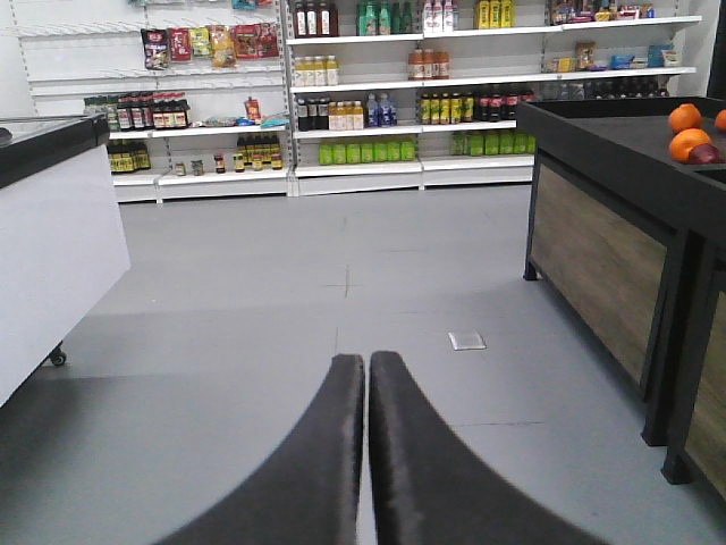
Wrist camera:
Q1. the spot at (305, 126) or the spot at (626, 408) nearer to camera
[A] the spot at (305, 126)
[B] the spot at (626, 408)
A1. [B] the spot at (626, 408)

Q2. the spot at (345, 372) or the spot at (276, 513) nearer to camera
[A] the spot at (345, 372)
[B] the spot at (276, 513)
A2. [B] the spot at (276, 513)

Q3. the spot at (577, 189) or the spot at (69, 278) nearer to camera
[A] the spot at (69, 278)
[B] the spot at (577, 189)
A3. [A] the spot at (69, 278)

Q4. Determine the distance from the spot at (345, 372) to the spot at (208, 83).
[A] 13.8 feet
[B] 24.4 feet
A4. [A] 13.8 feet

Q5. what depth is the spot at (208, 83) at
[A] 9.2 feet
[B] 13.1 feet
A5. [B] 13.1 feet

